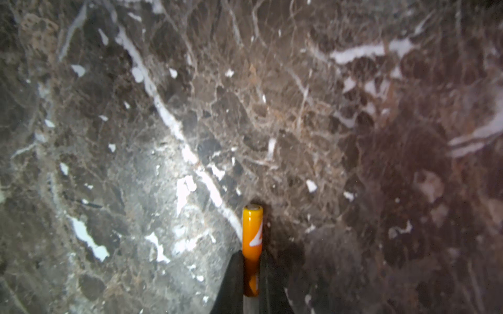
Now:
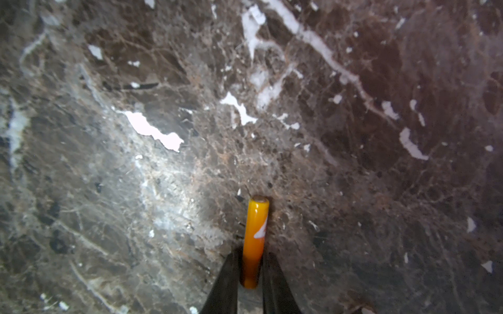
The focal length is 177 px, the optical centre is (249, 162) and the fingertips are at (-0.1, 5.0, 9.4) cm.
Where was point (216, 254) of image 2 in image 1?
out of view
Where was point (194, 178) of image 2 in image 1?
[109, 287]
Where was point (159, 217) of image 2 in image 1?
[74, 305]
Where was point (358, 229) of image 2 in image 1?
out of view
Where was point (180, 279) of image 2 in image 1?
out of view
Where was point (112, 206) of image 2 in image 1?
[43, 283]
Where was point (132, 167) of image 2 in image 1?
[66, 259]
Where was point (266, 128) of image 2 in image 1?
[175, 270]
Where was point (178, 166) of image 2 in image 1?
[100, 273]
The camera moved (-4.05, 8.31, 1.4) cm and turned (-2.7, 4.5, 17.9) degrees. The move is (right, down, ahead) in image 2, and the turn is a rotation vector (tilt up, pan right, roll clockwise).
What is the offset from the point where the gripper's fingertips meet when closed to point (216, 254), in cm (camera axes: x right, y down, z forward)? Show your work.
Same point in image 1: out of view, so can't triangulate
Estimated depth: about 9.7 cm
Right of the camera: about -1.8 cm
Down from the camera: about 4.8 cm
From the fingertips = (right, down, depth) - fingertips = (-1.8, 4.8, 9.7) - (-0.1, 5.0, 9.4) = (-1.7, -0.2, 0.3) cm
Between the fingers? yes
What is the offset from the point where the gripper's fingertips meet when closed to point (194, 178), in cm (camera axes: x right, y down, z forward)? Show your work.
Same point in image 1: (109, 287)
Lens distortion: small
With the camera's turn undone = (109, 287) rotated by (2.7, -4.5, -17.9) degrees = (137, 321)
Shift in y = 321 - 178 = 143 px
Pixels from centre = 321 - 162 = 159 px
Depth = (focal length * move down - pixels from centre * move ahead) / shift = (177 * 8.31 - 159 * 1.4) / 143 = (1470.87 - 222.6) / 143 = 1248.27 / 143 = 8.7 cm
Right of the camera = (x - centre x) * depth / focal length = (194 - 249) * 8.7 / 177 = -2.7 cm
Down from the camera = (y - centre y) * depth / focal length = (178 - 162) * 8.7 / 177 = 0.8 cm
From the fingertips = (right, down, depth) - fingertips = (-2.7, 0.8, 8.7) - (-0.1, 5.0, 9.4) = (-2.6, -4.2, -0.7) cm
Between the fingers? no
